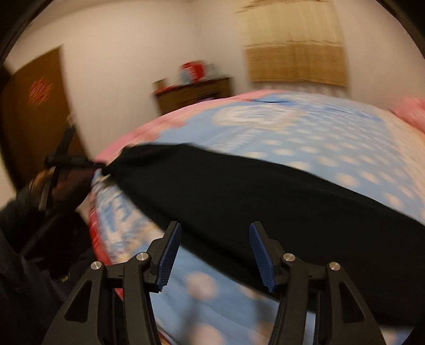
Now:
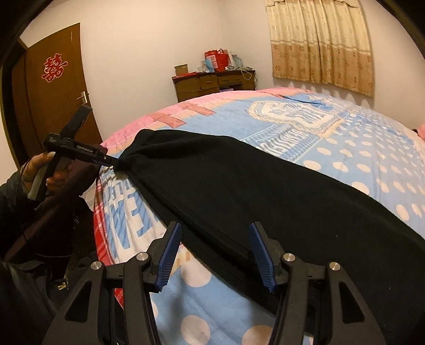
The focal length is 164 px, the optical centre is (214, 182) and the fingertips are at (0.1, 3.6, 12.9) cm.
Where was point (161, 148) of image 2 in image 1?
[141, 157]
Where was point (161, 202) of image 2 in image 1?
[149, 205]
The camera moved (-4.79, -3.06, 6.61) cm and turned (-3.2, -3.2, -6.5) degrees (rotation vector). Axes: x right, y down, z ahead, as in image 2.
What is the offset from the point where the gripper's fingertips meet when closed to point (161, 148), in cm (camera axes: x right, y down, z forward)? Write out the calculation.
Same point in image 1: (141, 157)
Lens distortion: small
Corrected for the turn = (141, 157) rotated by (3.2, 3.2, 6.5) degrees = (155, 141)
Shift in y = 141 - 148 = -7 px, too small to triangulate
Depth ≈ 28.5 cm
Right of the camera ≈ -9.7 cm
Down from the camera ≈ -6.3 cm
Offset = (right, down, depth) - fingertips = (-9.7, -6.3, 28.5) - (0.1, 3.6, 12.9) = (-9.8, -9.9, 15.6) cm
Would the fingertips close on that exact spot? no
